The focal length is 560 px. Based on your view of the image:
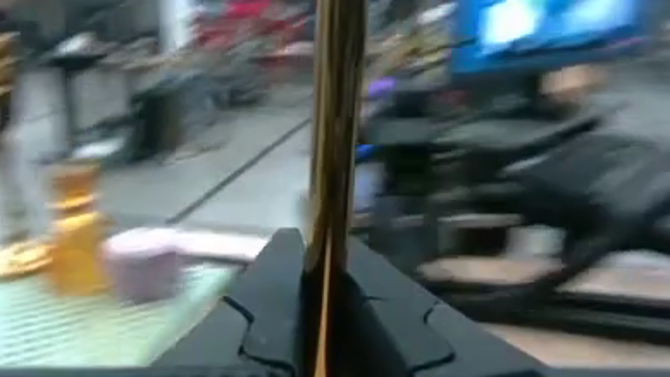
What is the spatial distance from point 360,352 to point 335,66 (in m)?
0.04

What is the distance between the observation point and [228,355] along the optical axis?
0.06 metres

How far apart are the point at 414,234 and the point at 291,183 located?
3.32 m

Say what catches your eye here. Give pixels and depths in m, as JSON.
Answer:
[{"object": "gold candle stick holder", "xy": [340, 49], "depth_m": 0.072}]

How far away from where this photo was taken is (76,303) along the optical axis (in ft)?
1.30

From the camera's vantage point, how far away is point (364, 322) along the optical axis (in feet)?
0.25

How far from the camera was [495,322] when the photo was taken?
2.216 ft

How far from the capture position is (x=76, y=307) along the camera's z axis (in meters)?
0.39

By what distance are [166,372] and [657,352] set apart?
0.71 meters

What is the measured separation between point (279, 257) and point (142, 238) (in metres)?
0.33

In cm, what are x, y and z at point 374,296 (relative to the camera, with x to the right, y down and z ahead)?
(0.5, 1.5, 7.9)

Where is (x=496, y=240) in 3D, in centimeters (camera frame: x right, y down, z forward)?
(15.3, 4.8, 56.4)

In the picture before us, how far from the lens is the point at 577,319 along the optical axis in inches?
26.24

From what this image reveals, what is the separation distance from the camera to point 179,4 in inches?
153.35

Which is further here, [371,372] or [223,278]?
[223,278]

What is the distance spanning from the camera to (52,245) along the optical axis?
0.41 metres
